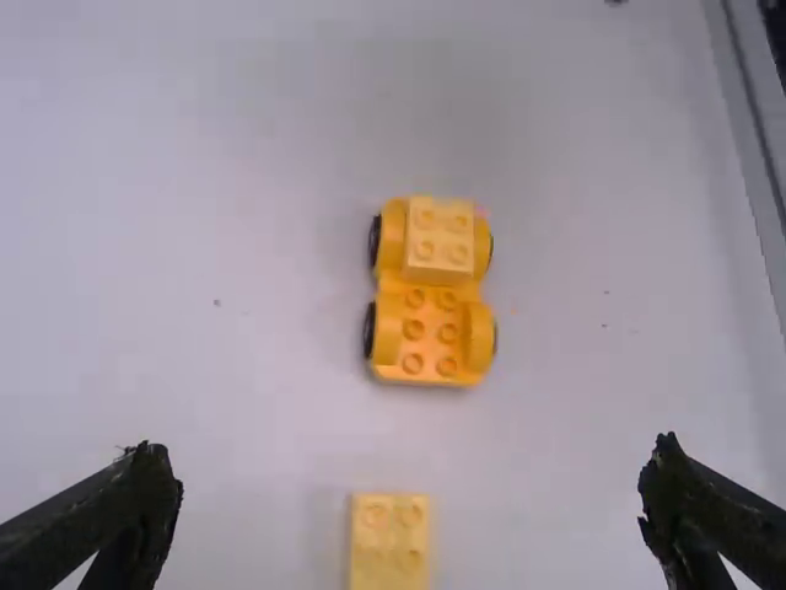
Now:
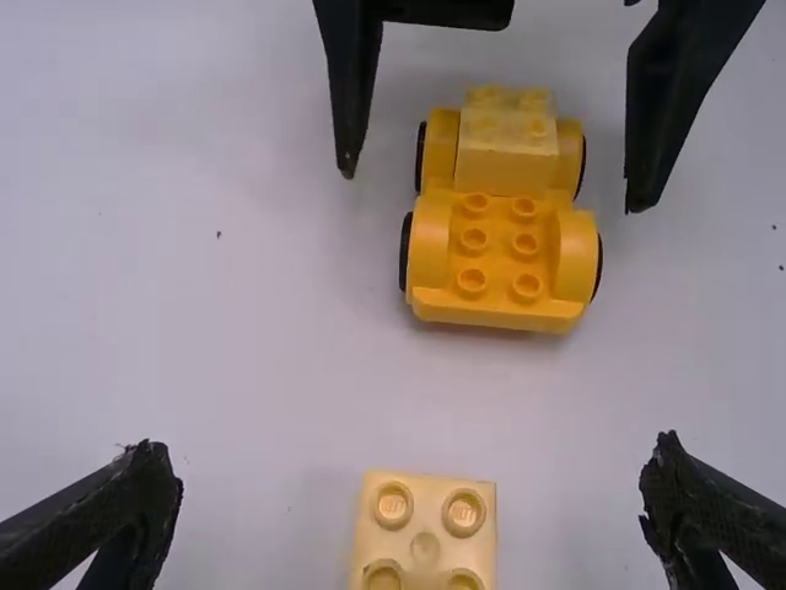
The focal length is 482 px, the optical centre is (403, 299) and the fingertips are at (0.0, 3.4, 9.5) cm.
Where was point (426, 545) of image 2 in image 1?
[394, 535]
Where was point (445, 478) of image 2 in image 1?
[402, 495]
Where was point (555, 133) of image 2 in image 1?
[472, 249]
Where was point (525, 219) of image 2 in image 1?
[449, 309]
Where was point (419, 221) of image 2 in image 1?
[382, 317]
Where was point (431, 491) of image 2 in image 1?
[396, 504]
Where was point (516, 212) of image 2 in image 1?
[443, 303]
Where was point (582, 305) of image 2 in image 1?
[484, 374]
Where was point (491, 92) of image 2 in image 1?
[430, 217]
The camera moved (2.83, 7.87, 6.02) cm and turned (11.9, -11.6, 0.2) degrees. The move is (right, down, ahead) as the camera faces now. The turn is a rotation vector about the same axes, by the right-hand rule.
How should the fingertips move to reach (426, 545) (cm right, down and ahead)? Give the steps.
Match in image 1: (394, 535)
Lens distortion: small
Corrected for the turn = (394, 535) rotated by (-11.9, 11.6, -0.2) degrees = (500, 682)
Shift in y = 682 - 545 = 137 px
Pixels from centre = 682 - 299 = 383 px
Depth = (focal length * move down - pixels from centre * move ahead) / shift = (482 * 7.87 - 383 * 6.02) / 137 = (3793.34 - 2305.66) / 137 = 1487.68 / 137 = 10.9 cm
Right of the camera = (x - centre x) * depth / focal length = (426 - 403) * 10.9 / 482 = 0.5 cm
Down from the camera = (y - centre y) * depth / focal length = (545 - 299) * 10.9 / 482 = 5.6 cm
From the fingertips = (right, down, depth) - fingertips = (0.5, 5.6, 10.9) - (0.0, 3.4, 9.5) = (0.5, 2.2, 1.4) cm
If I closed now, would that point be between the fingertips? no
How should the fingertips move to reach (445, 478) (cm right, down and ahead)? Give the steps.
Match in image 1: (402, 495)
Lens distortion: small
Corrected for the turn = (402, 495) rotated by (-11.9, 11.6, -0.2) degrees = (508, 631)
Shift in y = 631 - 478 = 153 px
Pixels from centre = 631 - 299 = 332 px
Depth = (focal length * move down - pixels from centre * move ahead) / shift = (482 * 7.87 - 332 * 6.02) / 153 = (3793.34 - 1998.64) / 153 = 1794.7 / 153 = 11.7 cm
Right of the camera = (x - centre x) * depth / focal length = (445 - 403) * 11.7 / 482 = 1.0 cm
Down from the camera = (y - centre y) * depth / focal length = (478 - 299) * 11.7 / 482 = 4.3 cm
From the fingertips = (right, down, depth) - fingertips = (1.0, 4.3, 11.7) - (0.0, 3.4, 9.5) = (1.0, 0.9, 2.2) cm
If I closed now, would that point be between the fingertips? no
